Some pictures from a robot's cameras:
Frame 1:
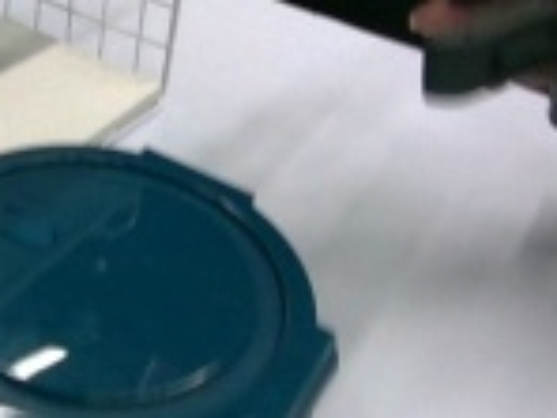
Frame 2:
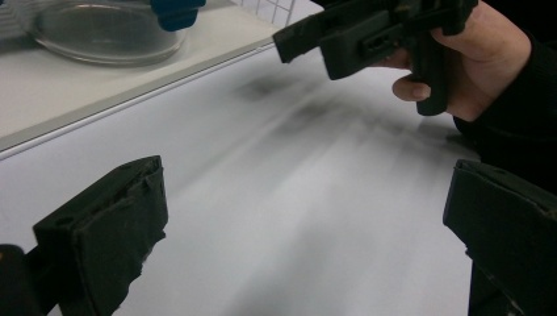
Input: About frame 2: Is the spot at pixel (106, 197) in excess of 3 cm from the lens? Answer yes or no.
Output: yes
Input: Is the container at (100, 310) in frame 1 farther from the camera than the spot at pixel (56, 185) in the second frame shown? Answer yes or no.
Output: yes
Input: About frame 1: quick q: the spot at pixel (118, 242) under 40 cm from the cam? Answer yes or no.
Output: yes
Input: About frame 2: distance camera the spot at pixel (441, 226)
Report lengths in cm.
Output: approx. 22.2 cm
